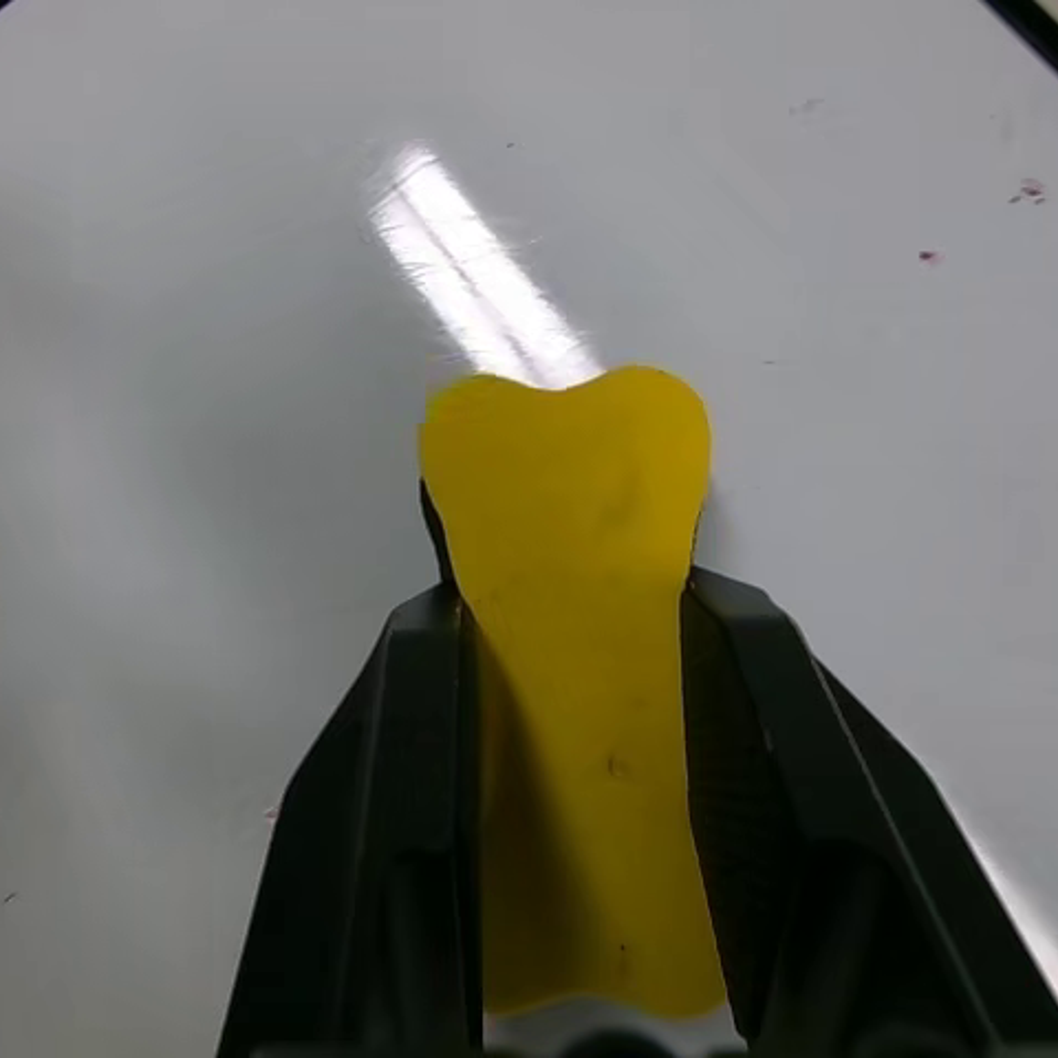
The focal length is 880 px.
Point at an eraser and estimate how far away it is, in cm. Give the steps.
Pixel: (571, 574)
Edge pixels: (563, 388), (580, 994)
Size in the image = sqrt((580 - 563)^2 + (994 - 388)^2) = 606 px
Real size: about 6.4 cm
Depth = focal length * real size / size in the image = 880 * 6.4 / 606 = 9.3 cm
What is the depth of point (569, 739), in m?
0.090
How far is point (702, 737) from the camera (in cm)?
8.5
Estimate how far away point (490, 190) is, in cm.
11.7
